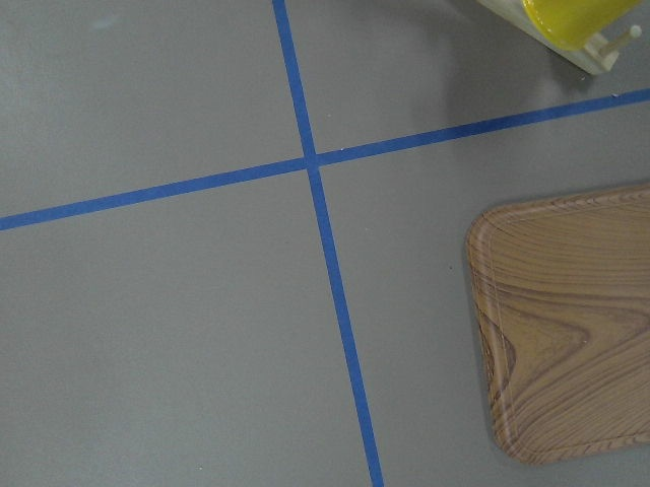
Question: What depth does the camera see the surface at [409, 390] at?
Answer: The depth is 40.5 cm.

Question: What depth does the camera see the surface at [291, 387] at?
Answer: The depth is 40.1 cm.

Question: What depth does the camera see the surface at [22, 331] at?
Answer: The depth is 39.3 cm.

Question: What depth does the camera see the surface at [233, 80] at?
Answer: The depth is 39.3 cm.

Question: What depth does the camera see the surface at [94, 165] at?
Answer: The depth is 39.1 cm.

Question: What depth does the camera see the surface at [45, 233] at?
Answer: The depth is 39.1 cm.

